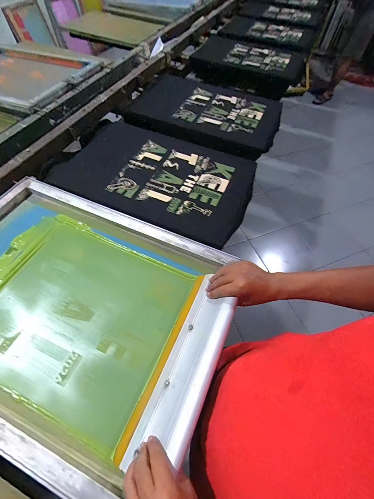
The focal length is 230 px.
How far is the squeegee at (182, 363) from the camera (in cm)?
40.6
